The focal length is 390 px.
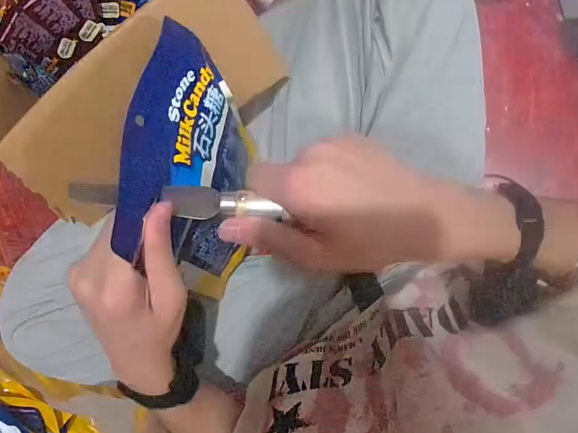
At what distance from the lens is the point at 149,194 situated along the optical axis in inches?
9.48

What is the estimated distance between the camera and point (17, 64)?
394 mm

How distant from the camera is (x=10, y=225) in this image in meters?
0.55

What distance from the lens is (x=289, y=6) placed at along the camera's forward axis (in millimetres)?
387

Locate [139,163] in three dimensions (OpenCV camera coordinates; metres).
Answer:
(-0.096, -0.033, 0.236)

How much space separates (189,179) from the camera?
0.28 m

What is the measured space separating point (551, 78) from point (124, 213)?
2.374 ft

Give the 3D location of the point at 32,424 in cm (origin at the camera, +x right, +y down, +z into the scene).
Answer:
(-34.2, 29.7, 39.2)

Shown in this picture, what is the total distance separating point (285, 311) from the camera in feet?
1.53

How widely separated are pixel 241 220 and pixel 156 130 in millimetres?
86

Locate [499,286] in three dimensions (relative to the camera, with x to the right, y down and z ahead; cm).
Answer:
(15.1, 5.2, 24.8)

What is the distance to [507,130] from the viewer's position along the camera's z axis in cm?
59.7

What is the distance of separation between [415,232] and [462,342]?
11.3cm

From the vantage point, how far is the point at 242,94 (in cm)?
37.2

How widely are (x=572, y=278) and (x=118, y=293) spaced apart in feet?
1.09

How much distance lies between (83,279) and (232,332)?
0.25 meters

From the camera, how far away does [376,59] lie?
33.8 cm
